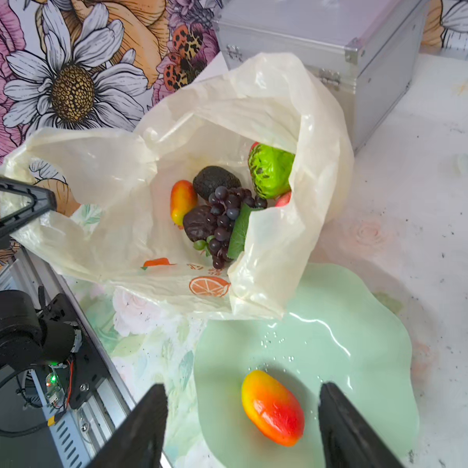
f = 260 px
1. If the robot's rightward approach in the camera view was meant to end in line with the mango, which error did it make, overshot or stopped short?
Overshot.
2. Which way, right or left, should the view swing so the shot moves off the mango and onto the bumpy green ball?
Right.
